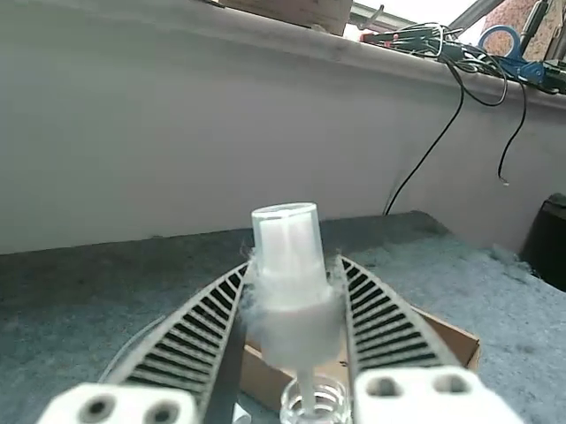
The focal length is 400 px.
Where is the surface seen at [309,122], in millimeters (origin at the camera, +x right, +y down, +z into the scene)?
(38, -125, 558)

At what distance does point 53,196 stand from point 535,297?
643 millimetres

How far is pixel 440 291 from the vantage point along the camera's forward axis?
1.782ft

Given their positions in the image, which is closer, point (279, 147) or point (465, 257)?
point (279, 147)

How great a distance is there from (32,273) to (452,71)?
2.059 feet

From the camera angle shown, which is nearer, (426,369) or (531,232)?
(426,369)

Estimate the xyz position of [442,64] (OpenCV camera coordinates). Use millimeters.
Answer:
(245, -224, 614)

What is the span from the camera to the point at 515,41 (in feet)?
2.282

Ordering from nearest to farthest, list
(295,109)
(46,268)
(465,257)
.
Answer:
(46,268) < (295,109) < (465,257)

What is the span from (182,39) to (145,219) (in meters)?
0.207

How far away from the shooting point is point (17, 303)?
35.9 cm

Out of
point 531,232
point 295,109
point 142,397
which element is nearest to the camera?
point 142,397

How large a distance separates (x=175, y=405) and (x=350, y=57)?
0.524 m

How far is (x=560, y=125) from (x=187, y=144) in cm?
87.8

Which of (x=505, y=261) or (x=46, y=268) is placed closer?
(x=46, y=268)

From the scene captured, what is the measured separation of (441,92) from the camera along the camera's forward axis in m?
0.689

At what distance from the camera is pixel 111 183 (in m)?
0.436

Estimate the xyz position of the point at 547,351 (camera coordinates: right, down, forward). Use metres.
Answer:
(0.300, 0.159, 0.452)

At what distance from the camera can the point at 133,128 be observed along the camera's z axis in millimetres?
424

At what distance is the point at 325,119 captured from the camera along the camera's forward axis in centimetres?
57.2

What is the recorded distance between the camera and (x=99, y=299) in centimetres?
38.6

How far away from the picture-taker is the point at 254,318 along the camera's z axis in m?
0.111

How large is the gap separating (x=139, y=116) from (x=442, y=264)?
490mm
